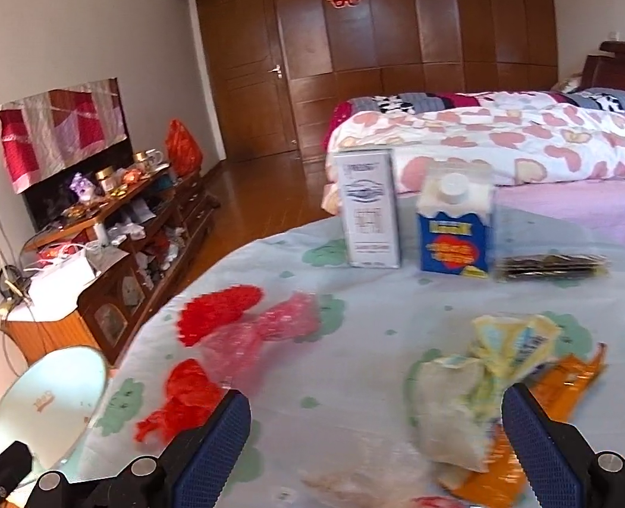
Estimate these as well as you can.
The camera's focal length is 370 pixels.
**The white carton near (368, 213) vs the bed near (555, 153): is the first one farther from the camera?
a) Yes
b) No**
b) No

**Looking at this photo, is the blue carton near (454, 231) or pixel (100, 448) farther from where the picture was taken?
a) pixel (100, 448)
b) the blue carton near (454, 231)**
b) the blue carton near (454, 231)

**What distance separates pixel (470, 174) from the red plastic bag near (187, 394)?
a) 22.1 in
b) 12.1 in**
b) 12.1 in

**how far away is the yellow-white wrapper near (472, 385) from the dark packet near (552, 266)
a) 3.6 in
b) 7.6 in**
b) 7.6 in

